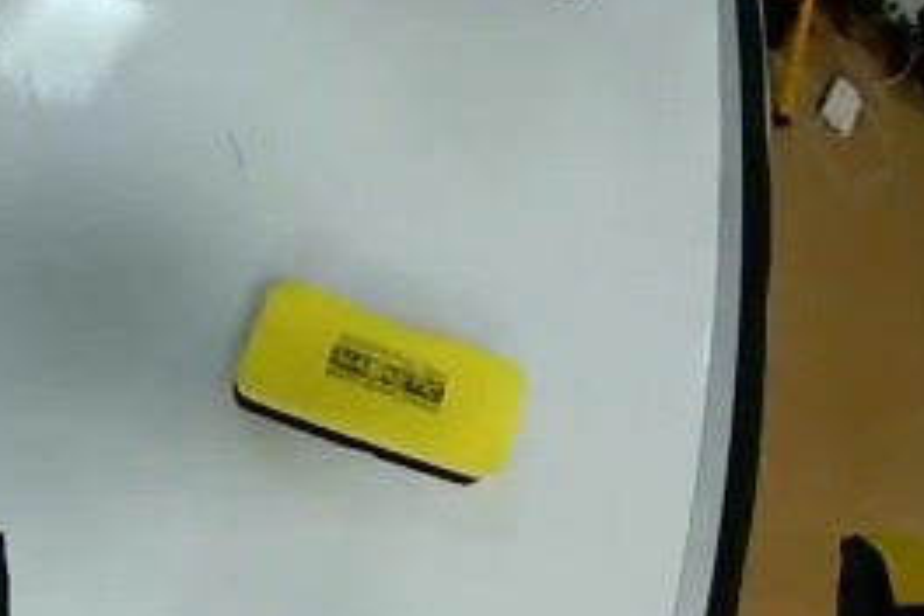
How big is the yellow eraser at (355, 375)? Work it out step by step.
Physical size: about 11.0 cm
Opposite edges: (248, 336), (512, 432)
Size in the image = sqrt((512 - 248)^2 + (432 - 336)^2) = 281 px
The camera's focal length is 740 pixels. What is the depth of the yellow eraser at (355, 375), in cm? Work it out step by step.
Distance from the camera = focal length * physical size / size in the image = 740 * 11.0 / 281 = 29.0 cm
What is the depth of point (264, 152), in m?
0.35
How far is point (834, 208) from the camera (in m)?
1.65
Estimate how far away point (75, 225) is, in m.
0.30
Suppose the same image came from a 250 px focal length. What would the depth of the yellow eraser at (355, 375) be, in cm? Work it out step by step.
Distance from the camera = focal length * physical size / size in the image = 250 * 11.0 / 281 = 9.8 cm
